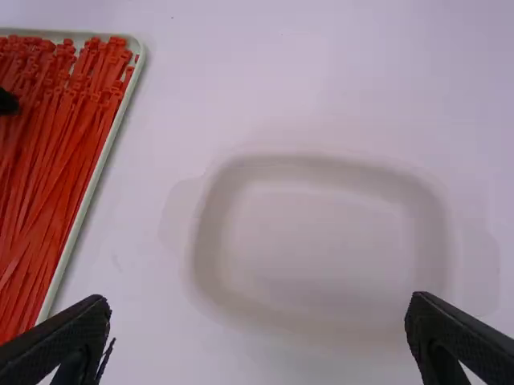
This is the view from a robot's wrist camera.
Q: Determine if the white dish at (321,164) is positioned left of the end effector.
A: no
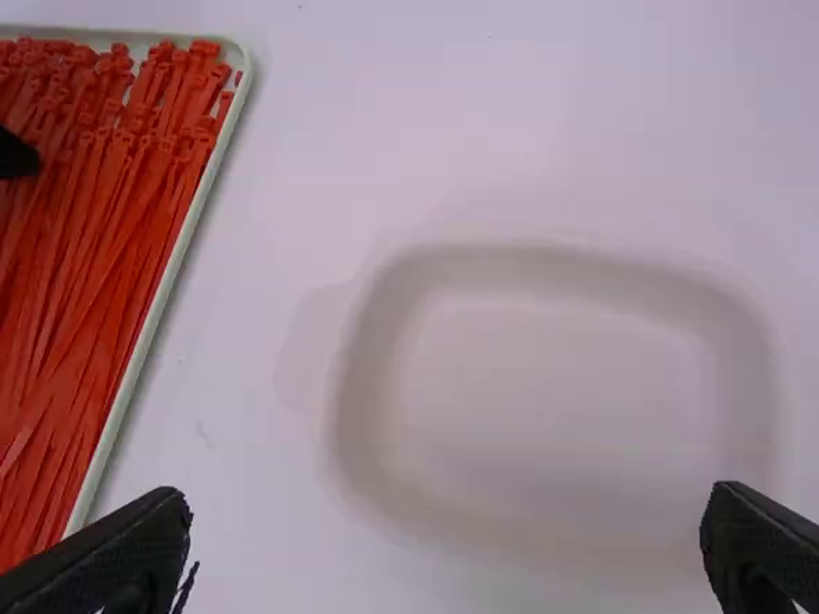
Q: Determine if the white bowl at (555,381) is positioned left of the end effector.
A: no
